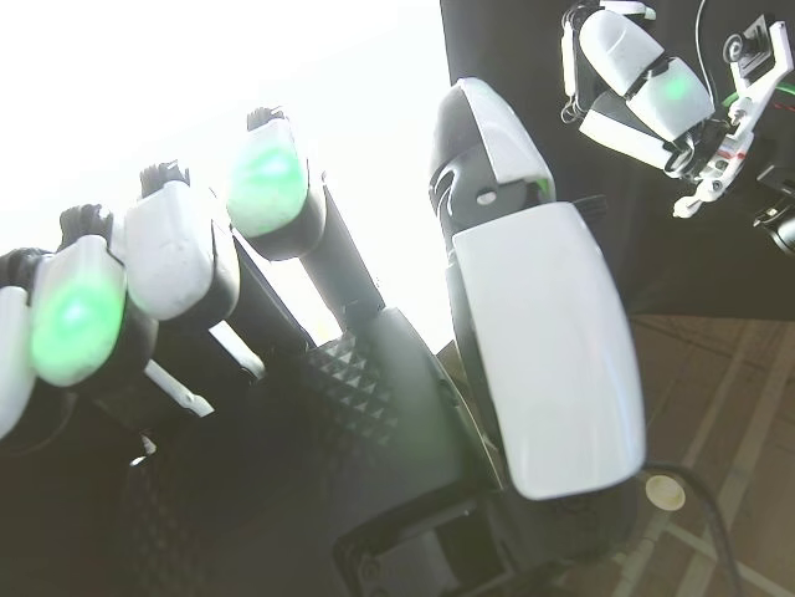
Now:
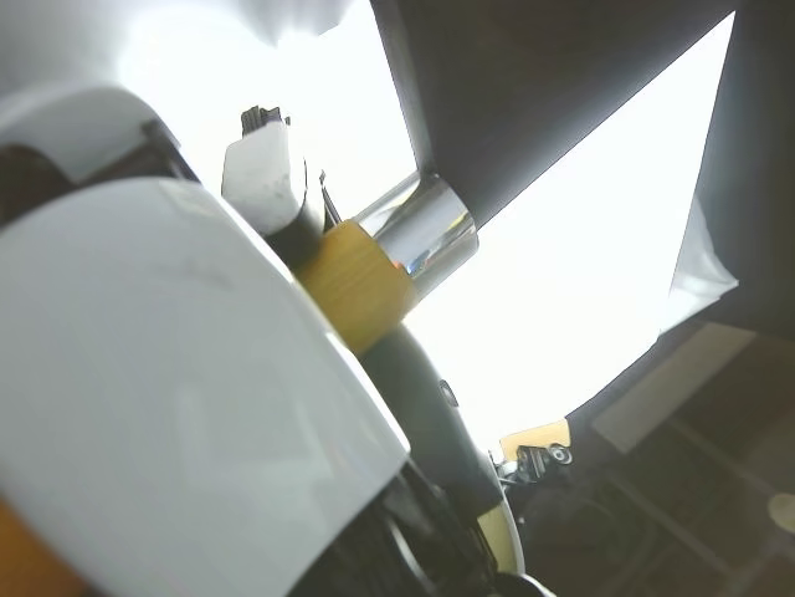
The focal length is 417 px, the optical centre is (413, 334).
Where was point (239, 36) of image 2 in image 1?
out of view
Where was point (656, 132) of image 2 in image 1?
[399, 93]
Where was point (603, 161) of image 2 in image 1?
[352, 113]
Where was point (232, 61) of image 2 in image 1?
out of view
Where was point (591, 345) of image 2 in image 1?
[404, 309]
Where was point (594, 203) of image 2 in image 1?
[356, 155]
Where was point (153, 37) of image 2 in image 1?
out of view
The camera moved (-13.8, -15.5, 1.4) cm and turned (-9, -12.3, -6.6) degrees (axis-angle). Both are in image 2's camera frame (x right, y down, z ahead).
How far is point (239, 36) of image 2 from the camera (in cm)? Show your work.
Same point in image 1: out of view, so can't triangulate
Depth by eye ≈ 22.1 cm
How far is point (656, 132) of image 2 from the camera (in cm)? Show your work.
Same point in image 1: (399, 93)
Lens distortion: too large to triangulate
Depth by eye ≈ 43.6 cm
